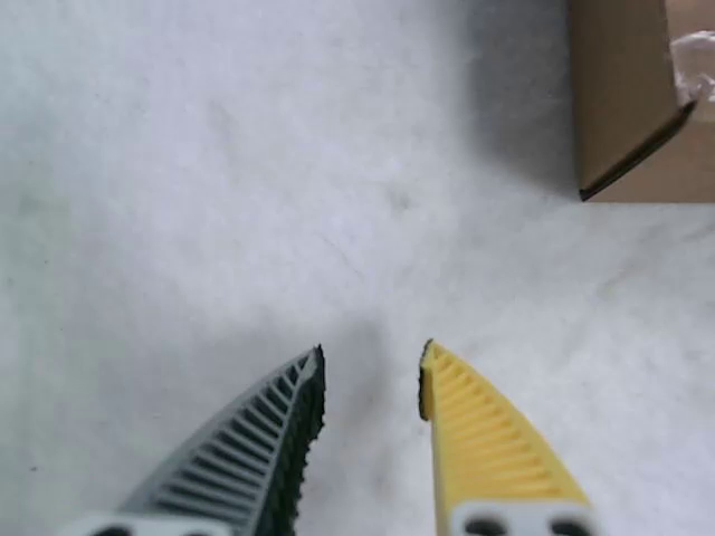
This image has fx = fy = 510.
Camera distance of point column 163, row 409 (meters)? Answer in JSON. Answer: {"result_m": 0.155}
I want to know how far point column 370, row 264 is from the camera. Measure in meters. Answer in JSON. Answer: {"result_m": 0.156}
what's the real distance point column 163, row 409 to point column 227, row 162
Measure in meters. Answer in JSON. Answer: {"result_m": 0.078}
